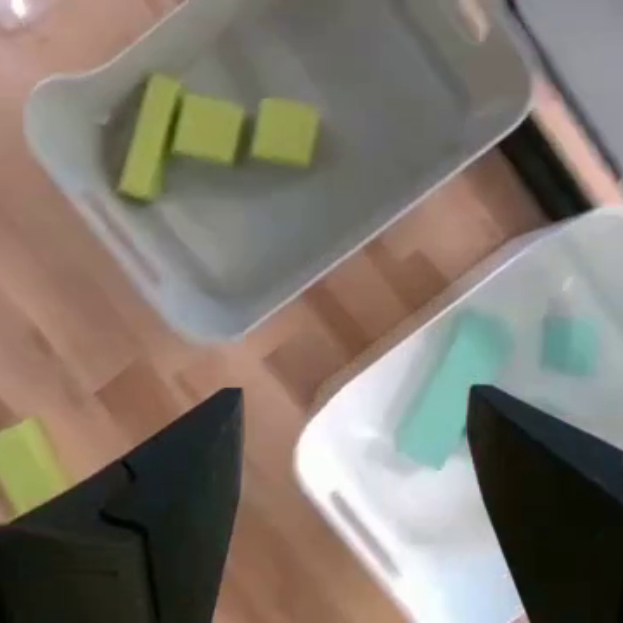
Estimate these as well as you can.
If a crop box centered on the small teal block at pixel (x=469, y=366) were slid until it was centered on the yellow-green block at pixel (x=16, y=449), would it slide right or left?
left
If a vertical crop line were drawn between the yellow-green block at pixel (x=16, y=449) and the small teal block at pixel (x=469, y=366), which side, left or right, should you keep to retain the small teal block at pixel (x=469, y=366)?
right
